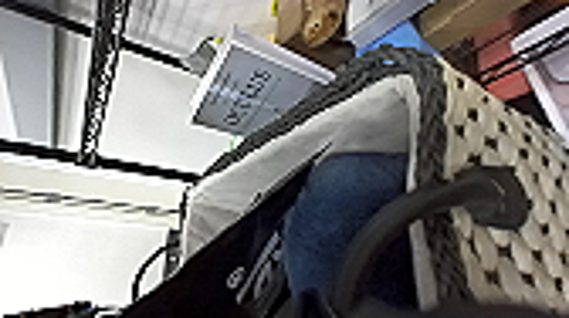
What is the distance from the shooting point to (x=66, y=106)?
92.4cm

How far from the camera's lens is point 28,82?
0.831 metres

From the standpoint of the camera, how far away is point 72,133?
107.0cm

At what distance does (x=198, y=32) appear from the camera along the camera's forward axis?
2.380ft

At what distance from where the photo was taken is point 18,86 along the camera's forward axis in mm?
842

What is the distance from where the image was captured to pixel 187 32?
72.9cm

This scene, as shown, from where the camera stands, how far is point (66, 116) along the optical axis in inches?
38.15

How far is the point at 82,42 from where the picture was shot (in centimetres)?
70.0

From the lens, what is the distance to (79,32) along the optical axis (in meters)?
0.664
